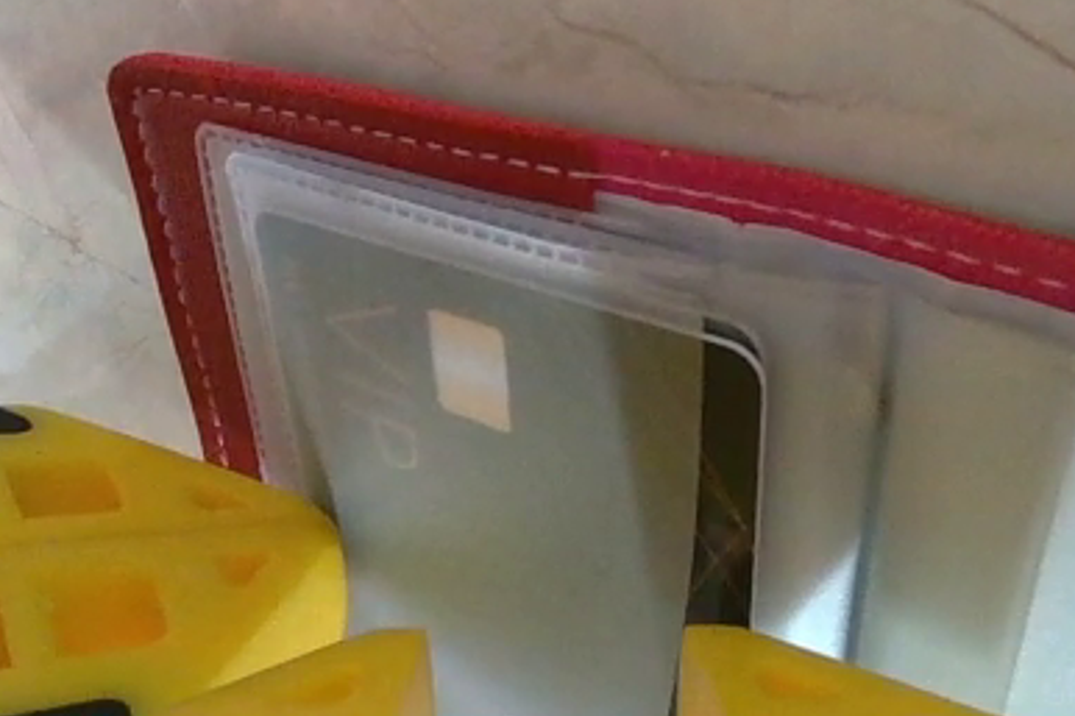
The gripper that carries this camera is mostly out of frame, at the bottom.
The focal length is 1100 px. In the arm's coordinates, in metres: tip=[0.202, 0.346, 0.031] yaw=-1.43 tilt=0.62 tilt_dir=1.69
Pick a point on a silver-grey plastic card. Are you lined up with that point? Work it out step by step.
Silver-grey plastic card: at (494, 463)
Spot straight below the gripper: (614, 616)
Error right in the image ≈ -0.012 m
Error up in the image ≈ 0.012 m
Image right, in the arm's axes = (cos(yaw), sin(yaw)) = (cos(-1.43), sin(-1.43)) = (0.140, -0.990)
Image up, in the arm's axes = (-sin(yaw), cos(yaw)) = (0.990, 0.140)
Move = error right × image right + error up × image up = -0.012 × (0.140, -0.990) + 0.012 × (0.990, 0.140) = (0.010, 0.014) m
Goal = tip + move = (0.202, 0.346) + (0.010, 0.014) = (0.212, 0.360) m
Length of the move = √(0.010² + 0.014²) = 0.017 m
Lined up (within 0.02 m)? 0.017 < 0.02, so yes
